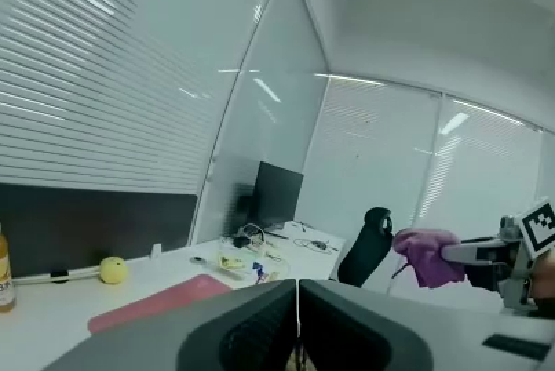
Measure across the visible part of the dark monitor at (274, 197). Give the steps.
True size ≈ 35.7 cm
Opposite edges: (268, 226), (282, 168)
Apparent size = √((282 − 268)² + (226 − 168)²) = 60 px
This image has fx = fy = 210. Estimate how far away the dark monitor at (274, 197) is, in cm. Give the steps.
Depth = focal length × true size / apparent size = 210 × 35.7 / 60 = 125.0 cm
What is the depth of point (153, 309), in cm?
42.2
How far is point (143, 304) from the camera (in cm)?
42.5
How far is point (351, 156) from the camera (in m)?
1.925
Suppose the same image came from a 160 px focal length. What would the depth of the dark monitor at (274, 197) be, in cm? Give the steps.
Depth = focal length × true size / apparent size = 160 × 35.7 / 60 = 95.2 cm
